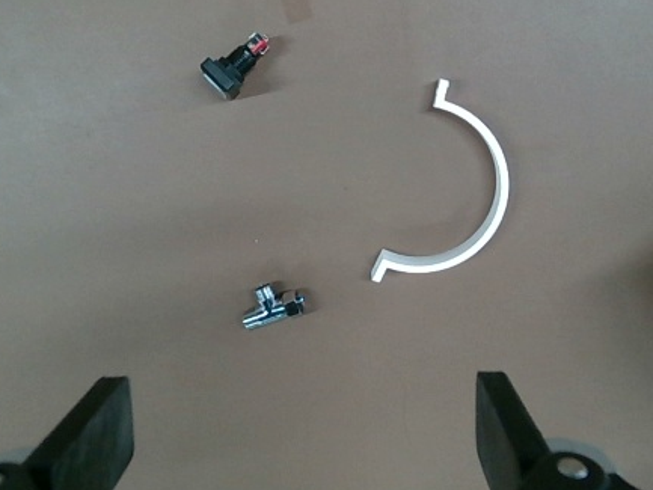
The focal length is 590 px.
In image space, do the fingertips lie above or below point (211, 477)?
above
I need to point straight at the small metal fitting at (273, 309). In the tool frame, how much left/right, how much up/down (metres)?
0.056 left, 0.105 down
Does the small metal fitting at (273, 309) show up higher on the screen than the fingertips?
yes
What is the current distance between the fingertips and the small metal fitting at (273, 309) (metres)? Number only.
0.392
